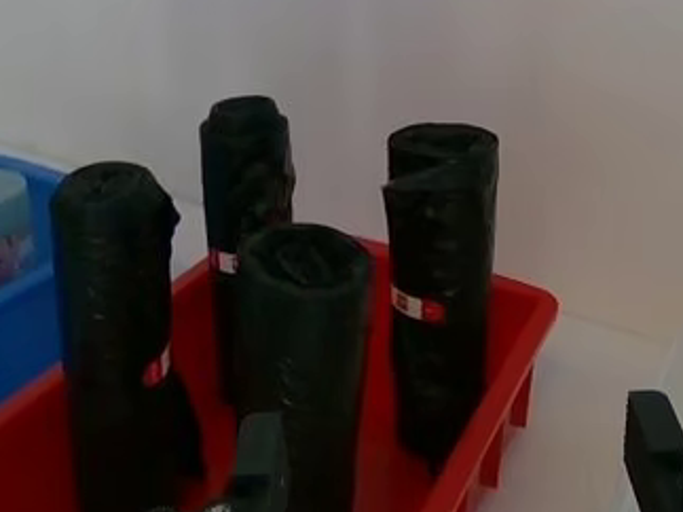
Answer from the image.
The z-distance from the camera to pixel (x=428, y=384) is 38.1 cm.
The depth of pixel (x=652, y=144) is 45.0 cm.
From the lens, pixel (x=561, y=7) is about 44.2 cm away.
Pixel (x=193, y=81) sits 60.1 cm from the camera.
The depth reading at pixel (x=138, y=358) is 32.1 cm.
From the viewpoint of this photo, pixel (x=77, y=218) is 29.1 cm away.
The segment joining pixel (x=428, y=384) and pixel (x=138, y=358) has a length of 13.0 cm.
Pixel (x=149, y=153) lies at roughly 65.4 cm from the camera.
